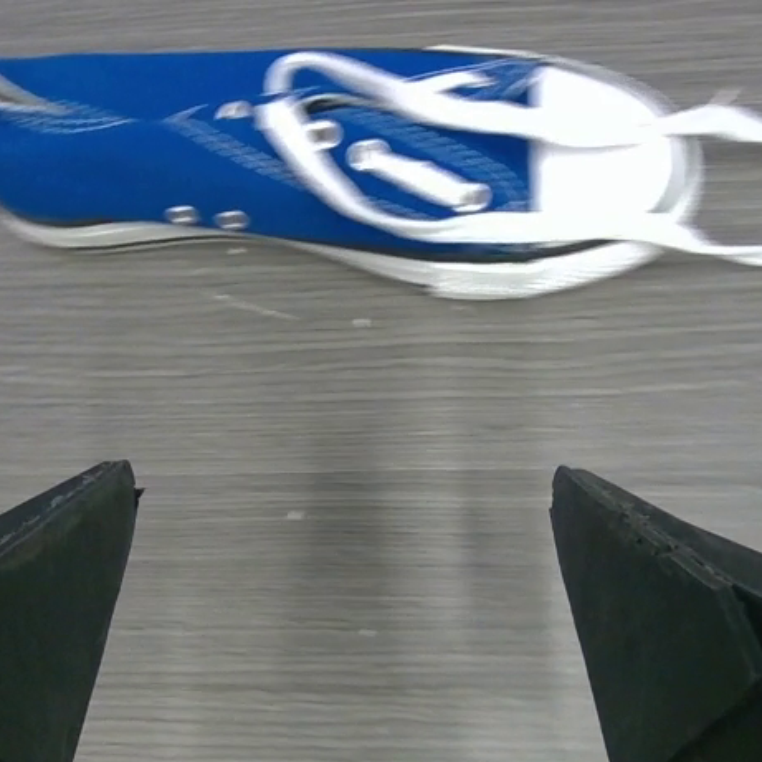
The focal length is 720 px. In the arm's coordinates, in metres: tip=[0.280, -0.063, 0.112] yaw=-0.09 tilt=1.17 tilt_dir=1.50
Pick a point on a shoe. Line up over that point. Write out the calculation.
Shoe: at (483, 172)
Going straight down, the gripper lands at: (359, 538)
Gap right in the image ≈ 0.041 m
Gap up in the image ≈ 0.103 m
Image right, in the arm's axes = (cos(yaw), sin(yaw)) = (cos(-0.09), sin(-0.09)) = (0.996, -0.090)
Image up, in the arm's axes = (-sin(yaw), cos(yaw)) = (0.090, 0.996)
Move = gap right × image right + gap up × image up = 0.041 × (0.996, -0.090) + 0.103 × (0.090, 0.996) = (0.050, 0.099) m
Target = tip + move = (0.280, -0.063) + (0.050, 0.099) = (0.330, 0.036) m
Length of the move = √(0.050² + 0.099²) = 0.111 m
Lined up before the move (within 0.02 m)? 0.111 ≥ 0.02, so no
